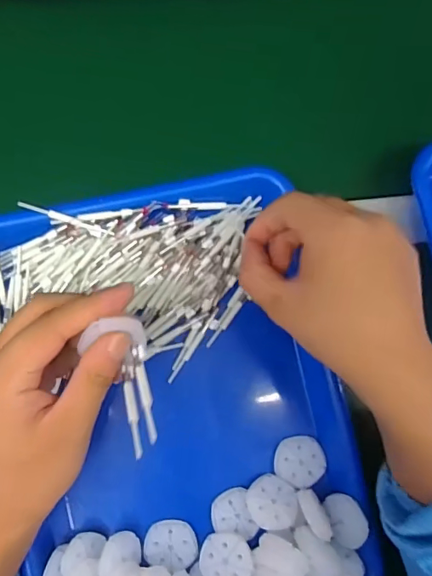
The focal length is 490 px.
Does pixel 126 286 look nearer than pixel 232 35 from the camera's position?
Yes

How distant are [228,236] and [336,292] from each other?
0.347 feet

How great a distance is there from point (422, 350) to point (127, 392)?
0.175 metres

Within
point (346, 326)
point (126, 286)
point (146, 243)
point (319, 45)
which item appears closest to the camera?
point (126, 286)

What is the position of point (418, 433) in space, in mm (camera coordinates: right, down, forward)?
(117, 86, 286)

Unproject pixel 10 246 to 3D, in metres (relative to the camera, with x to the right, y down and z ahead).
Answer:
(-0.151, -0.029, 0.349)

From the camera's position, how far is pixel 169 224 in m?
0.363

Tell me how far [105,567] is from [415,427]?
219mm

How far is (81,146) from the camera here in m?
0.969

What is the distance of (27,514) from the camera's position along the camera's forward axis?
256 mm

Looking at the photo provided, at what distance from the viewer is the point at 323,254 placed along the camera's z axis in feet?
0.992

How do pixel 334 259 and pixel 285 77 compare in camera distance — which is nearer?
pixel 334 259

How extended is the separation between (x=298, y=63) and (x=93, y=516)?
2.301 feet

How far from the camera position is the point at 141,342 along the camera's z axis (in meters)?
0.273

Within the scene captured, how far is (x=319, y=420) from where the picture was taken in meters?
0.371

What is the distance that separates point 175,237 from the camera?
0.361 meters

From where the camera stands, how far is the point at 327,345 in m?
0.303

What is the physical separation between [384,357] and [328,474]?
5.02 inches

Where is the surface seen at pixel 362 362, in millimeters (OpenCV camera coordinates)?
(87, 46, 296)

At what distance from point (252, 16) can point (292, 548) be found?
0.732 meters

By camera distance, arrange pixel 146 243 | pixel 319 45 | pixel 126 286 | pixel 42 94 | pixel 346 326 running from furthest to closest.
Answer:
pixel 42 94, pixel 319 45, pixel 146 243, pixel 346 326, pixel 126 286

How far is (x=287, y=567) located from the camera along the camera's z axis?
1.034 feet

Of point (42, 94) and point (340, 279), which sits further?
point (42, 94)
